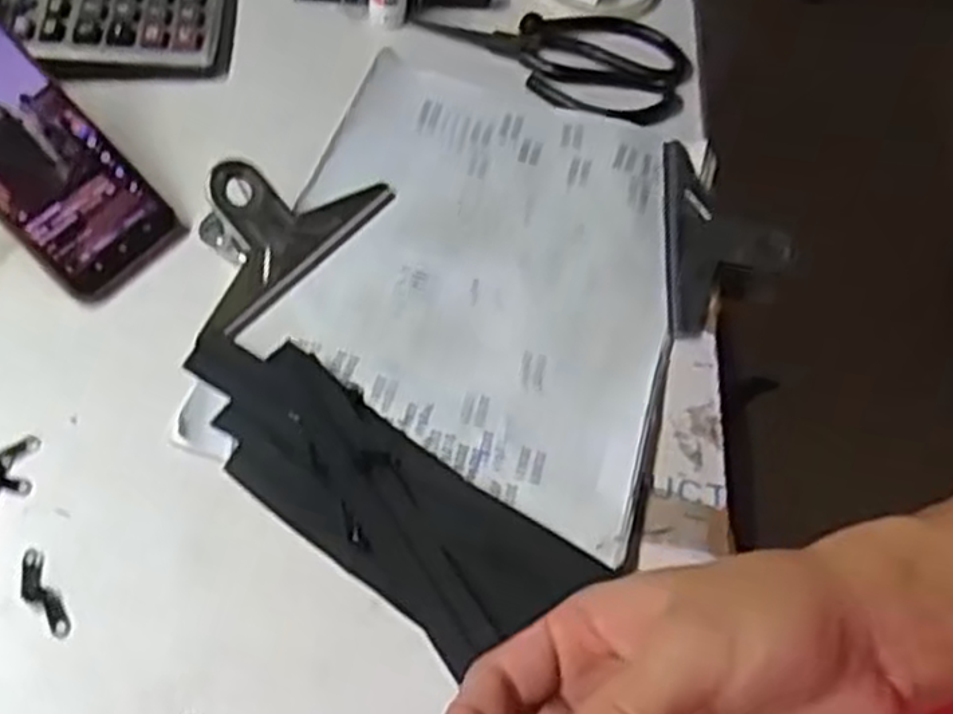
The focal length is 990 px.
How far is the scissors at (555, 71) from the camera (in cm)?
64.7
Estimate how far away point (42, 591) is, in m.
0.416
